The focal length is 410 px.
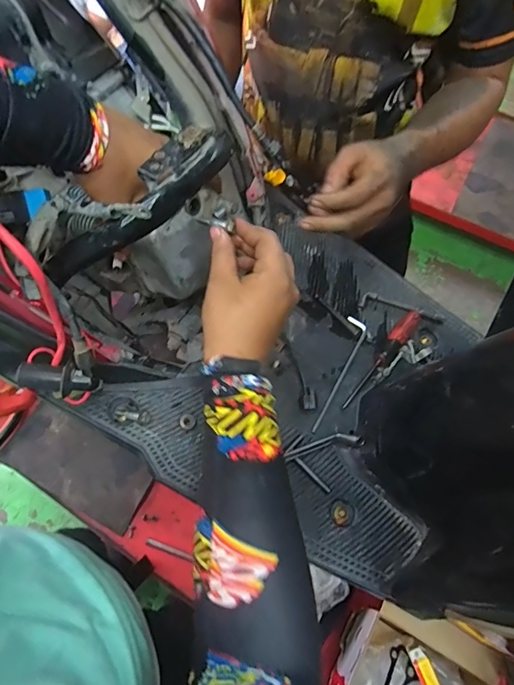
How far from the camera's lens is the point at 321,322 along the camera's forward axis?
0.550 metres

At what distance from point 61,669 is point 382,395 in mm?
371

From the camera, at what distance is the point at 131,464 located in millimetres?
711

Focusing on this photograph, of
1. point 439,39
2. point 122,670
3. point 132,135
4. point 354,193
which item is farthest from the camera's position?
point 439,39

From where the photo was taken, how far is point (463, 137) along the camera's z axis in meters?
0.564

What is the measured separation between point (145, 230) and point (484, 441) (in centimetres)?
31.6

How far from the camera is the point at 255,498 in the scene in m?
0.333

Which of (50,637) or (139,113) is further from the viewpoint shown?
(139,113)

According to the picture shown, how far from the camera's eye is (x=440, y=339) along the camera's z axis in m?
0.564

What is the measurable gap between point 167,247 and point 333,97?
0.354m

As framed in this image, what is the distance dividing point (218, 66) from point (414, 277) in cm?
147.9

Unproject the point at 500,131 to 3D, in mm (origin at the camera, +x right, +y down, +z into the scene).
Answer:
(1176, -1018, 2003)

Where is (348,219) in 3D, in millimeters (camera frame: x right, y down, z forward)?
(95, -129, 433)

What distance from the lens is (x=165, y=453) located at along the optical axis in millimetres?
447

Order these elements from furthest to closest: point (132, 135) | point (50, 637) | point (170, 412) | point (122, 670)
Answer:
point (170, 412), point (132, 135), point (122, 670), point (50, 637)

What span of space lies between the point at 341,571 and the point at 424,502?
11.5cm

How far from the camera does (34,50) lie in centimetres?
48.2

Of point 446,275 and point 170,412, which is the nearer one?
point 170,412

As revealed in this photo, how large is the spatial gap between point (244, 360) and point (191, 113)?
334 mm

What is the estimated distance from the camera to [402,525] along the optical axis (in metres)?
0.457

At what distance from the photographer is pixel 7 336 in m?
0.424

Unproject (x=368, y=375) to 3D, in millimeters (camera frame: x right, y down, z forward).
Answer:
(140, 41, 522)

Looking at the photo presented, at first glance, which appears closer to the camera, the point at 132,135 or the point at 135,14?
the point at 132,135
